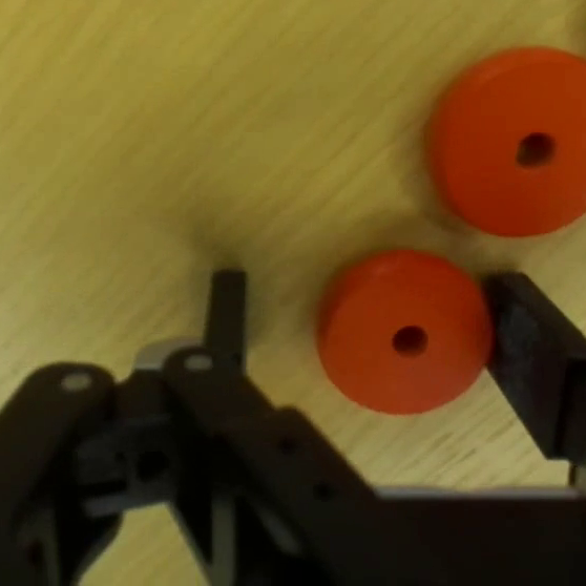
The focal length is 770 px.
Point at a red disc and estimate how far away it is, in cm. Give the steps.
Location: (403, 327)
Opposite edges: (317, 331), (490, 331)
Size in pixels = 490 - 317 = 173 px
Actual size ≈ 3.5 cm
Distance = focal length · actual size / size in pixels = 770 · 3.5 / 173 = 15.6 cm
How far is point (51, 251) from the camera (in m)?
0.161
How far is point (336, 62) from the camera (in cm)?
14.8
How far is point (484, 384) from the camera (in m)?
0.177
